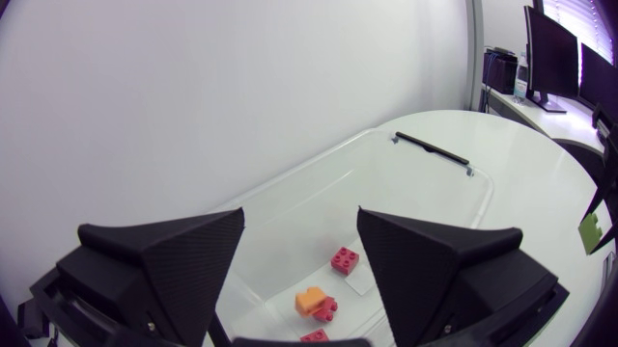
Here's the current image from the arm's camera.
### Answer this for the image: pixel (221, 24) closer to the camera than pixel (297, 221)?
a: Yes
b: No
b

### What's the distance to the container at pixel (435, 188) from the camera position?
a: 15 centimeters
b: 23 centimeters
b

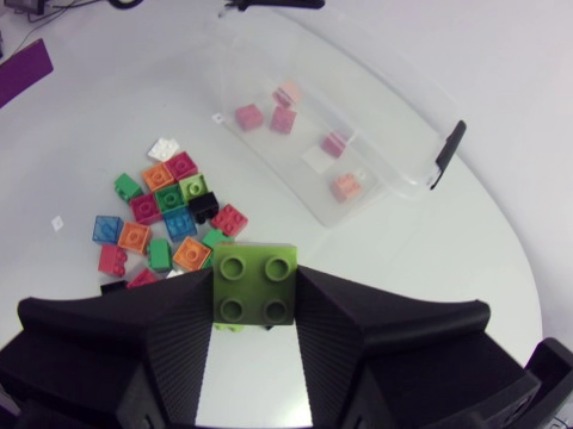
### Answer this for the image: the container at pixel (365, 107) closer to the camera than the black clip at pixel (445, 151)?
a: Yes
b: No
b

### What's the distance to the green brick at pixel (256, 286) from the camera position?
a: 5 centimeters
b: 10 centimeters
b

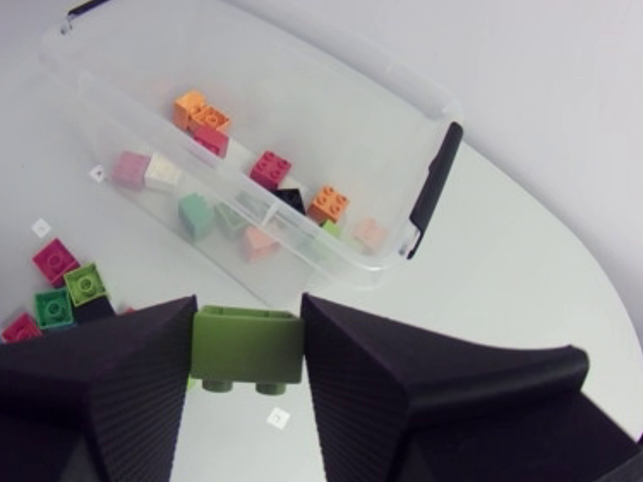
### Answer this for the image: the container at pixel (287, 19) closer to the camera than the green brick at pixel (242, 349)?
a: No
b: Yes
a

### What's the distance to pixel (198, 218) from the camera position?
a: 50 centimeters
b: 16 centimeters
c: 28 centimeters
d: 9 centimeters
c

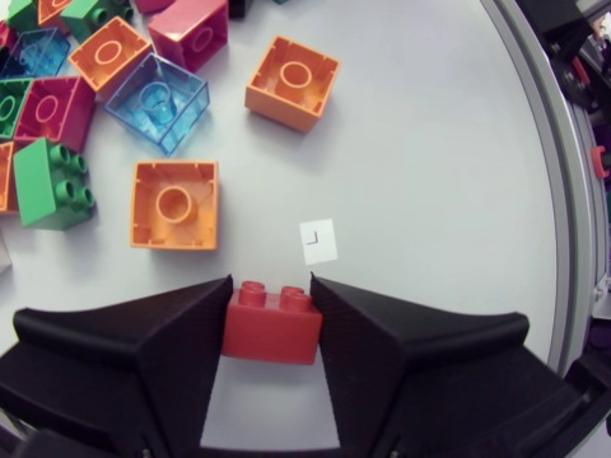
### Answer this for the image: pixel (453, 270) closer to the camera than pixel (211, 302)?
a: No
b: Yes
a

### What's the distance to pixel (406, 97) from the camera position?
a: 118 centimeters
b: 14 centimeters
c: 29 centimeters
d: 58 centimeters
b

